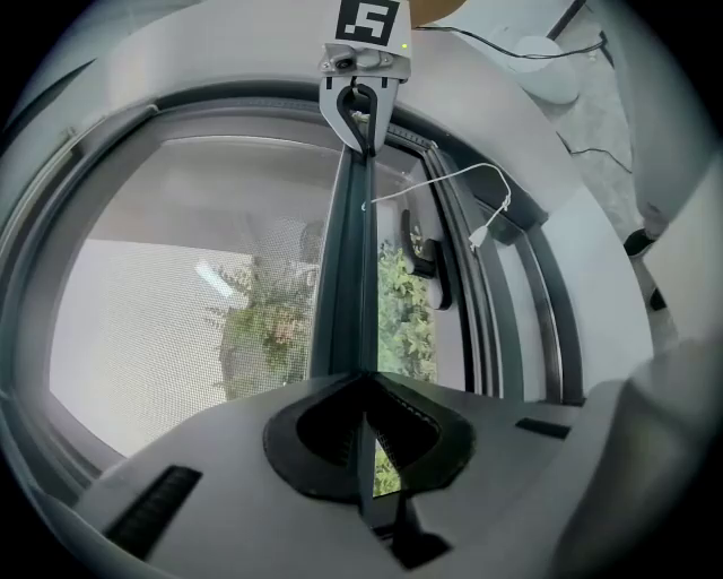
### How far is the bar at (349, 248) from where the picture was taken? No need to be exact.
Around 0.13m

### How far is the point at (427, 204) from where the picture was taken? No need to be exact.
Around 0.29m

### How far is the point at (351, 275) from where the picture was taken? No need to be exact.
Around 0.13m

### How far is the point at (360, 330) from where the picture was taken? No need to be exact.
Around 0.12m

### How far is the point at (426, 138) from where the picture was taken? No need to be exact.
Around 0.34m

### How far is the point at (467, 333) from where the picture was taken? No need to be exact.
Around 0.20m

